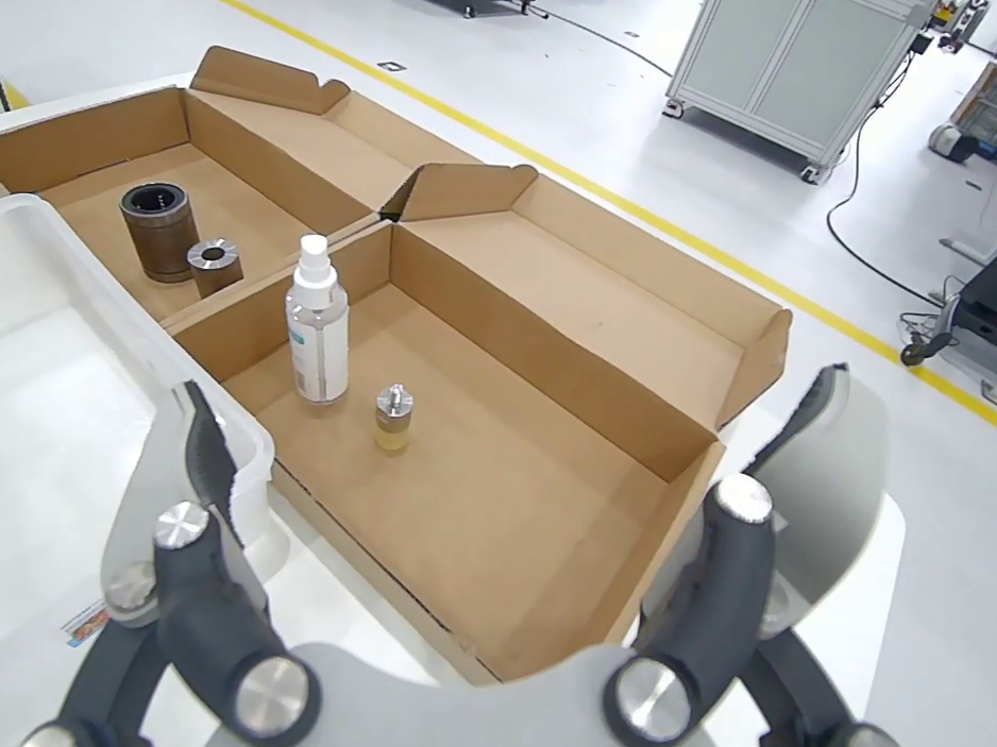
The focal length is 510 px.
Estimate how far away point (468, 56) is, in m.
2.529
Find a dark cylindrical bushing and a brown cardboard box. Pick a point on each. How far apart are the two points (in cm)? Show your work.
Dark cylindrical bushing: pixel (155, 211), depth ~ 39.9 cm
Brown cardboard box: pixel (575, 363), depth ~ 39.8 cm
Difference in the image plane ~ 35.6 cm
Depth difference = 39.9 - 39.8 = 0.1 cm
Straight-line distance = sqrt(difference in the image plane**2 + depth difference**2) = sqrt(35.6**2 + 0.1**2) = 35.6 cm
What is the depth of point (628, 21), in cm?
355.9
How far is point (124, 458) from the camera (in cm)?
33.7
